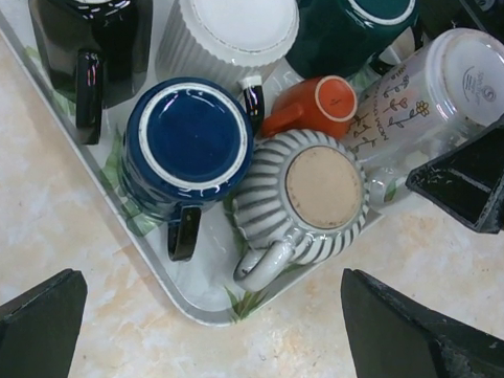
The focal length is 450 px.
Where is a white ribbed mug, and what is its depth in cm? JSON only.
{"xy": [232, 21], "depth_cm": 29.2}
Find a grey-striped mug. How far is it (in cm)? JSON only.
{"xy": [300, 206], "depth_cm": 30.7}
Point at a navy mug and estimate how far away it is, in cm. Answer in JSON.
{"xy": [186, 157], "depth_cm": 28.5}
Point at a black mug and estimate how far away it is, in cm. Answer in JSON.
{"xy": [88, 5], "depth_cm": 25.3}
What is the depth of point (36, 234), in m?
0.340
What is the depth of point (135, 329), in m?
0.347
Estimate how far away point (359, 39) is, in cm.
35.3
